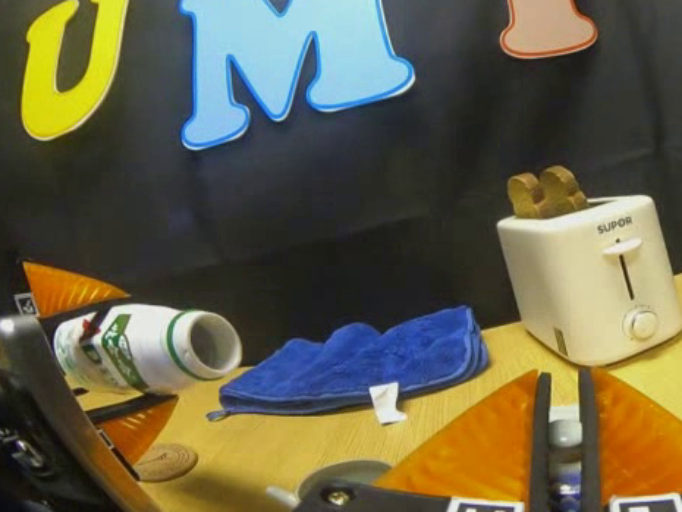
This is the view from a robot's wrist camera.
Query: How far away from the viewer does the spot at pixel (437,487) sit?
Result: 9.2 centimeters
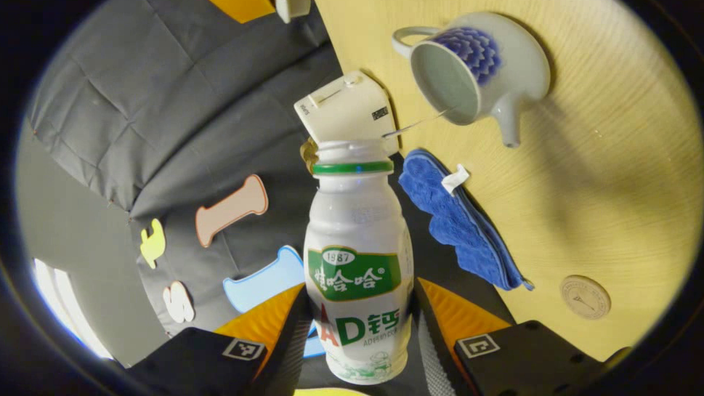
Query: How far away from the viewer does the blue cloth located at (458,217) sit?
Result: 36.2 centimeters
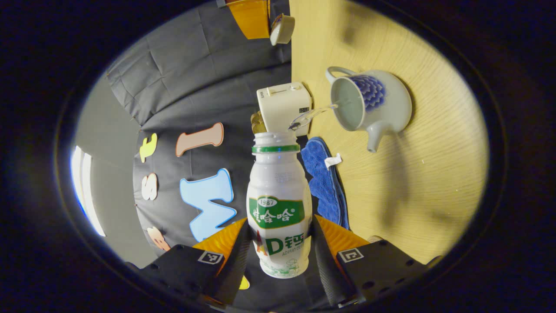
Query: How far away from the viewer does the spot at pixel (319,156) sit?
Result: 39.7 centimeters
